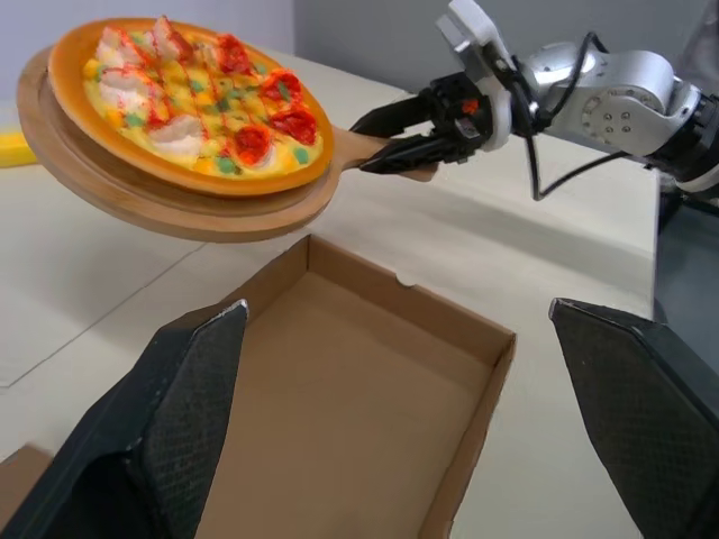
What distance separates the point at x=474, y=303 from the camera, in centimeters? Tell me briefly. -> Estimated at 38.4 cm.
What distance separates the point at x=119, y=184 from the camera, in centimeters? Tell me briefly. -> Estimated at 20.6 cm.
What distance separates the point at x=324, y=329 from the camera, in centimeters? Tell me briefly. -> Estimated at 34.1 cm.
What distance separates the point at x=99, y=310 from the camera, in centimeters? Tell me briefly. -> Estimated at 33.5 cm.
What distance separates the point at x=638, y=429 from the camera, in centimeters? Tell me briefly. -> Estimated at 7.1 cm.
What distance separates the point at x=417, y=454 from the camera, in centimeters? Tell me briefly. -> Estimated at 27.6 cm.
Report the depth value at the point at x=411, y=250. Answer in centimeters. Tell me briefly. -> 42.4 cm from the camera.
